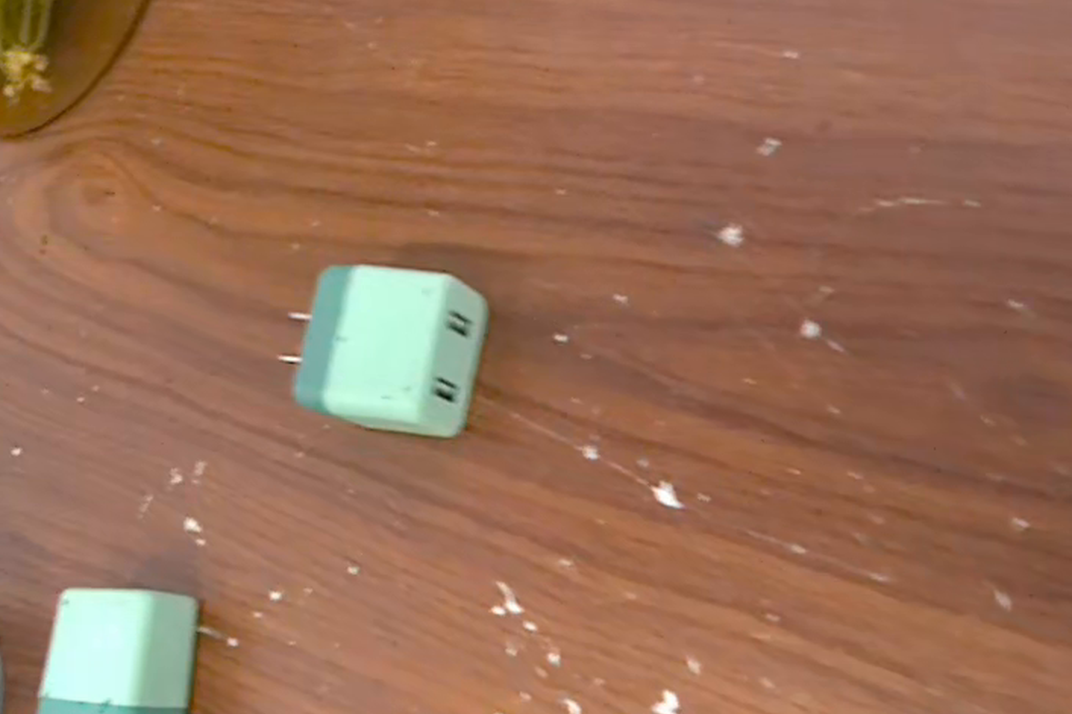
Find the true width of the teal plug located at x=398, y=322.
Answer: 5.4 cm
